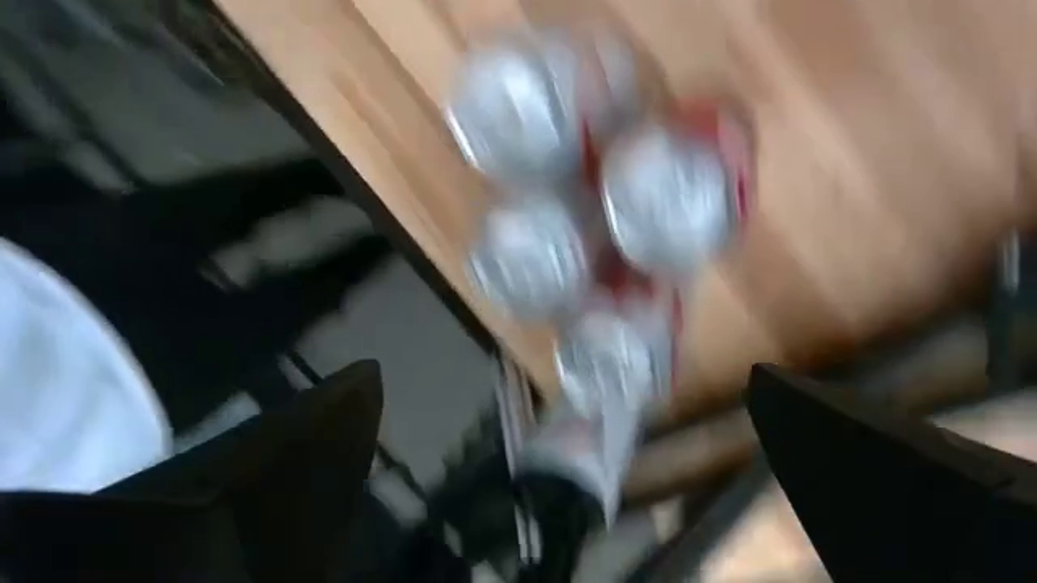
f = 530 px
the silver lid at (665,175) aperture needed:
2 inches.
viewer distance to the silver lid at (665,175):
8 inches.
